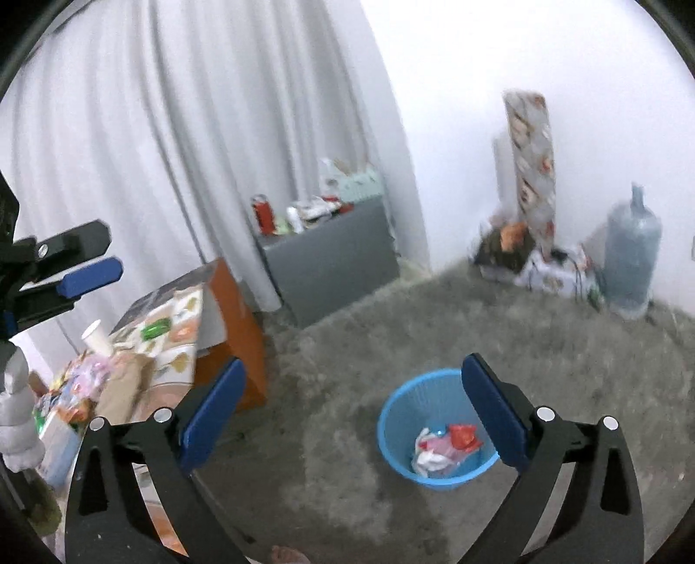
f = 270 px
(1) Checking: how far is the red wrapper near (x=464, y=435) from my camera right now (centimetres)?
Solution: 50.0 cm
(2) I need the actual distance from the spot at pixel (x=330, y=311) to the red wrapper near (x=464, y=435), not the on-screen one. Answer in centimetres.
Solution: 81.9 cm
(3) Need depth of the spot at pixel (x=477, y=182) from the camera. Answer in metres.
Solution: 1.205 m
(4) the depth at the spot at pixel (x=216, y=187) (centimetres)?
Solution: 99.5 cm
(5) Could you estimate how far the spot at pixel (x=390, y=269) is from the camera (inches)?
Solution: 50.8 in
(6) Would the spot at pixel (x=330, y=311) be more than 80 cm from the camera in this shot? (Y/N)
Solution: Y
